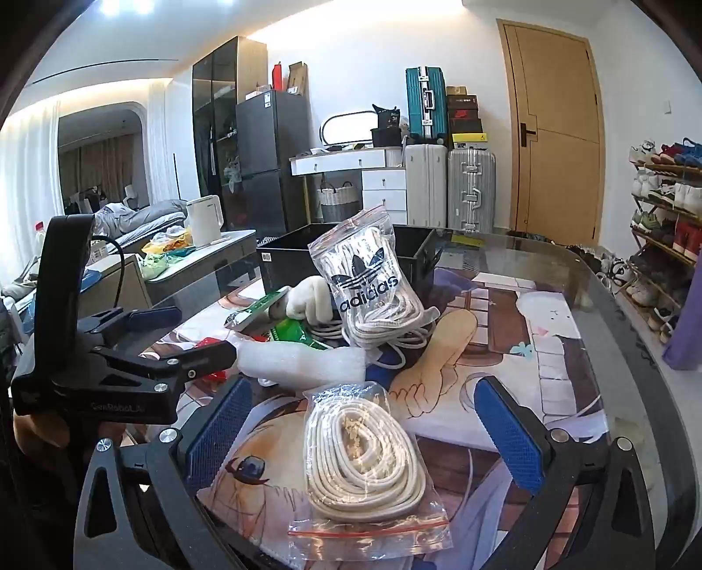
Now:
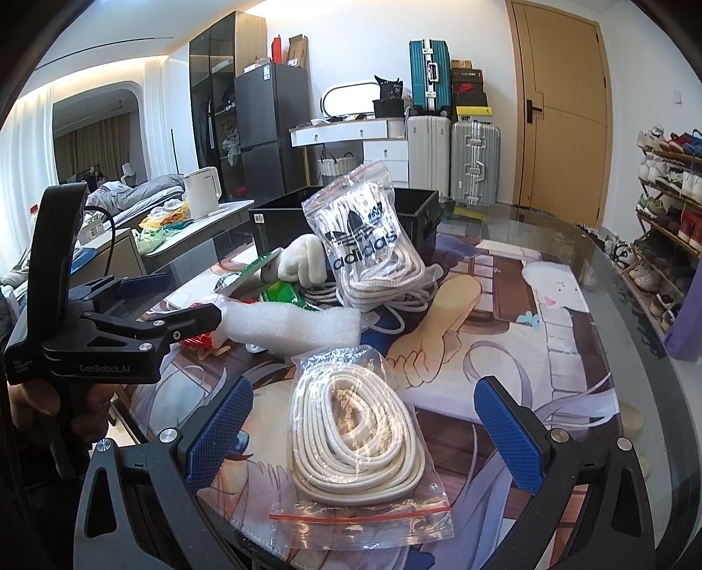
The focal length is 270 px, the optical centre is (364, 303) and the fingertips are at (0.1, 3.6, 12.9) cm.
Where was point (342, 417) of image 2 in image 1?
[351, 445]
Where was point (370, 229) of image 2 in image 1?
[373, 273]
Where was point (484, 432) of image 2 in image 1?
[479, 455]
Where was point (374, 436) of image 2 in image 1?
[381, 461]
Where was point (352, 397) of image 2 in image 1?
[360, 427]
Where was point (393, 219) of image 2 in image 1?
[394, 264]
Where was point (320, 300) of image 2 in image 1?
[327, 337]
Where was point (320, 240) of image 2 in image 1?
[326, 282]
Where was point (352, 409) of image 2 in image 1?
[360, 438]
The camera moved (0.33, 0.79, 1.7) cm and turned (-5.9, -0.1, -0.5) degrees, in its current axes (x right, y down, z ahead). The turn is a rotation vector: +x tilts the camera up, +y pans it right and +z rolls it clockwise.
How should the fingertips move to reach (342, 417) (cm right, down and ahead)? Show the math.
Same point in image 1: (351, 445)
Lens distortion: too large to triangulate
Depth ~ 12.1 cm
Right of the camera ~ -1.0 cm
Down from the camera ~ 5.4 cm
From the fingertips = (right, down, depth) - fingertips = (-1.0, 5.4, 12.1) - (0.1, 3.6, 12.9) = (-1.1, 1.8, -0.8) cm
Between the fingers? maybe
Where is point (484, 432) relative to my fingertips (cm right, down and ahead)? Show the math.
Same point in image 1: (479, 455)
Lens distortion: too large to triangulate
Depth ~ 12.5 cm
Right of the camera ~ 6.6 cm
Down from the camera ~ 7.0 cm
From the fingertips = (right, down, depth) - fingertips = (6.6, 7.0, 12.5) - (0.1, 3.6, 12.9) = (6.5, 3.4, -0.4) cm
Between the fingers? no
